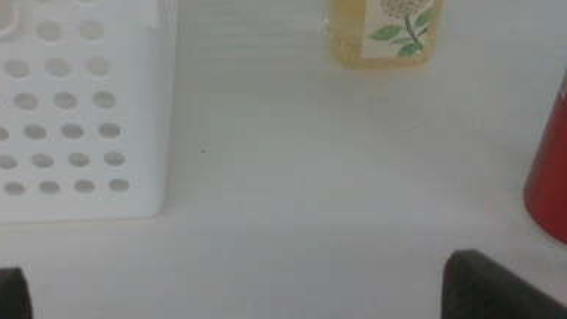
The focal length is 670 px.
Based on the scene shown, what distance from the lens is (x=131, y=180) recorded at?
29.6 cm

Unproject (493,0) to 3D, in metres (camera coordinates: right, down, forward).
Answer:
(0.151, -0.115, 0.501)

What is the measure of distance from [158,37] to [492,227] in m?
0.177

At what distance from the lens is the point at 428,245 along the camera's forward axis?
1.018 ft

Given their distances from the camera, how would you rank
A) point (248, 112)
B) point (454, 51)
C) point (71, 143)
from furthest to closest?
point (454, 51) > point (248, 112) > point (71, 143)

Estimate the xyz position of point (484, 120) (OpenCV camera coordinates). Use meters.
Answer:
(0.111, -0.022, 0.385)

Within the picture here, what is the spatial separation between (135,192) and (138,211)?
0.045 feet

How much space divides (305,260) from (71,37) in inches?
5.45

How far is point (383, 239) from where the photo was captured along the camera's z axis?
12.30 inches

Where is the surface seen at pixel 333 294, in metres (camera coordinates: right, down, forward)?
(0.021, 0.056, 0.287)

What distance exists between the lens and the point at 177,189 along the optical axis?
0.334 meters

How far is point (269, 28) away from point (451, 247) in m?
0.221

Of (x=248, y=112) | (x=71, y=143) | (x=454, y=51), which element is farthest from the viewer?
(x=454, y=51)

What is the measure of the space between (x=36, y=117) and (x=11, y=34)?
0.041 meters

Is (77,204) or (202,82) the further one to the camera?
(202,82)

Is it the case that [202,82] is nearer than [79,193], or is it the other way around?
[79,193]

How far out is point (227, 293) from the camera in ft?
0.938

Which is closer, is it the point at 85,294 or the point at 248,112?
the point at 85,294

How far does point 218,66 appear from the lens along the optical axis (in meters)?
0.428

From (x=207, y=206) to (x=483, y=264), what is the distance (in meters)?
0.224

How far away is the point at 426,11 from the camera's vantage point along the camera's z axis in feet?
1.298

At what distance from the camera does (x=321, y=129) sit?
0.377 m

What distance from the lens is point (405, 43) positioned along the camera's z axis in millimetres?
408
